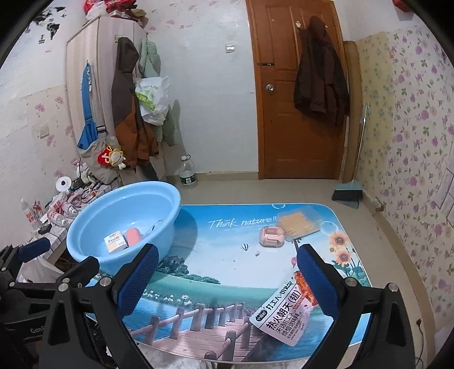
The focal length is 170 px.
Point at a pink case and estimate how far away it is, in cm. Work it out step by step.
Pixel: (270, 237)
Endpoints: (271, 247), (272, 226)
Size in the image = sqrt((272 - 271)^2 + (247 - 226)^2) = 21 px
True size: about 4.0 cm
Distance from the camera = focal length * true size / size in the image = 170 * 4.0 / 21 = 32.4 cm
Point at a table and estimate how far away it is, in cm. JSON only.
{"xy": [213, 283], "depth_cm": 25.3}
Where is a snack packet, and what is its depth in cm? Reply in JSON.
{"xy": [283, 312], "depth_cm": 19.1}
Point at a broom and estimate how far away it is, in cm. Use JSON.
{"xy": [347, 194], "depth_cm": 123.2}
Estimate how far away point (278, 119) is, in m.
1.424
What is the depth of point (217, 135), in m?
1.582
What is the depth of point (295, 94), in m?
1.239
